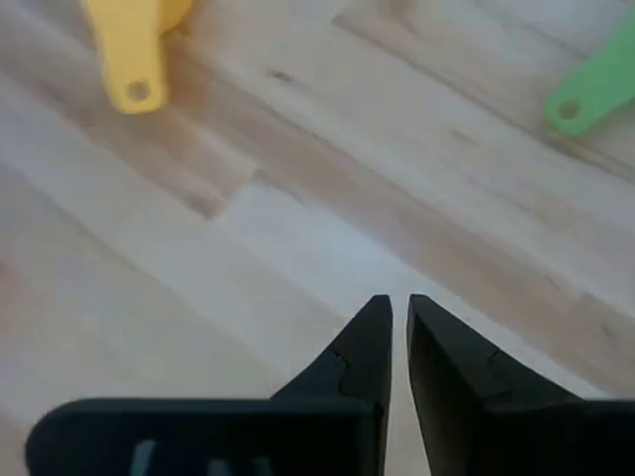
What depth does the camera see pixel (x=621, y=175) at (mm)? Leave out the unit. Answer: 242
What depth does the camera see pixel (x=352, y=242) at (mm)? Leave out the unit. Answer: 245
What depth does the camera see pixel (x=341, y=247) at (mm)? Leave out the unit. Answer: 245
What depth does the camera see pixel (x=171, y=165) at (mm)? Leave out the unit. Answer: 270
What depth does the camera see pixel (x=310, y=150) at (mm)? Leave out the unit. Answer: 265
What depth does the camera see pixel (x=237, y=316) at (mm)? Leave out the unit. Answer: 239
